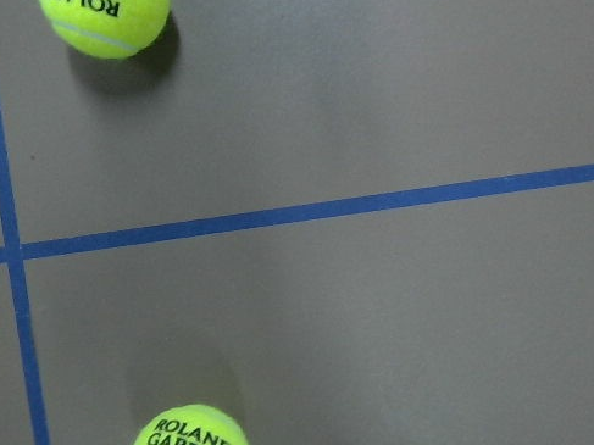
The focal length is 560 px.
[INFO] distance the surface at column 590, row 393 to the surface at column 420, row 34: 24.3 centimeters
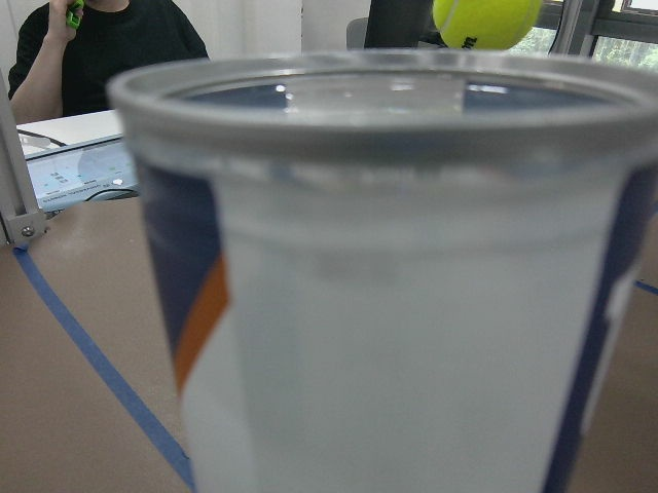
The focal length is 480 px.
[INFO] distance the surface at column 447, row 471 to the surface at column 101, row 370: 26.2 centimeters
